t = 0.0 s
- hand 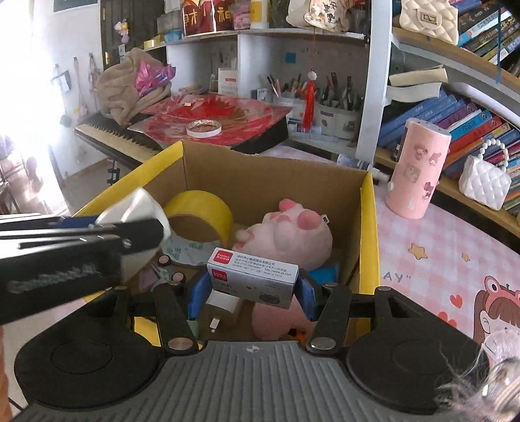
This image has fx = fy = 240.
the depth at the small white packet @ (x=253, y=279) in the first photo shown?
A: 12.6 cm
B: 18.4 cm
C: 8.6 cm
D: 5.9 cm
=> A
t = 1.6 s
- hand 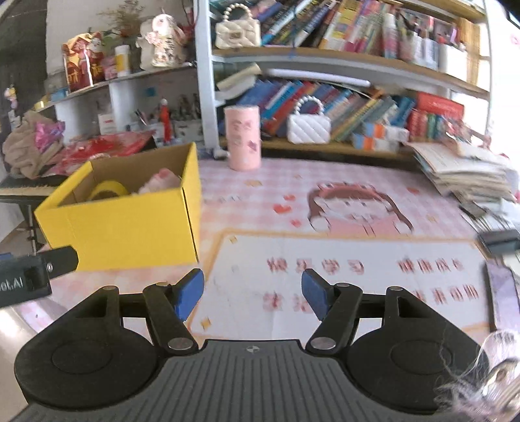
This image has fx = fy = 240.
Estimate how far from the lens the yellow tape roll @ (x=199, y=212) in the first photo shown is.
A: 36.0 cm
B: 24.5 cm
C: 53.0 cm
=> B
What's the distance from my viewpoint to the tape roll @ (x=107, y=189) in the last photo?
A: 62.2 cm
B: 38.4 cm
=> B
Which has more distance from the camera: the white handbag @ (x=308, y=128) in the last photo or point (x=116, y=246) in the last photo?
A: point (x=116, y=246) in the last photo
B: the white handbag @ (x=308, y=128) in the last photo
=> B
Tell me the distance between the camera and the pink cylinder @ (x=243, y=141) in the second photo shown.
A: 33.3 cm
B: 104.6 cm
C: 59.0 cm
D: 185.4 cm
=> C
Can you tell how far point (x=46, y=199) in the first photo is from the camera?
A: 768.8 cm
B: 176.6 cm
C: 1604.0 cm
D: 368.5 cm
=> B
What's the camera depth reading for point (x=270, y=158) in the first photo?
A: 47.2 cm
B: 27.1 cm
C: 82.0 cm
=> B
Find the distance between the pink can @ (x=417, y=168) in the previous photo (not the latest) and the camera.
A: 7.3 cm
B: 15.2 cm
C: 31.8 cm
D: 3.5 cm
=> C
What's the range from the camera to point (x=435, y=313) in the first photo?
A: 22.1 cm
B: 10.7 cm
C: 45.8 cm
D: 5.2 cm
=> A
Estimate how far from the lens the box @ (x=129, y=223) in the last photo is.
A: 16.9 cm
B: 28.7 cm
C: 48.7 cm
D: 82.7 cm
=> B
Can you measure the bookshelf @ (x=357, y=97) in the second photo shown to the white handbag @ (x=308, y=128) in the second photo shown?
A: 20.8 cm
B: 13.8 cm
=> A
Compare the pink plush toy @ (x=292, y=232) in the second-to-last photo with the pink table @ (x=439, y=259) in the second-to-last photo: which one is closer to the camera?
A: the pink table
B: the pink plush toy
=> B
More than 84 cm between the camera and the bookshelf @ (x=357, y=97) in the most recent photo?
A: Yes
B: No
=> B
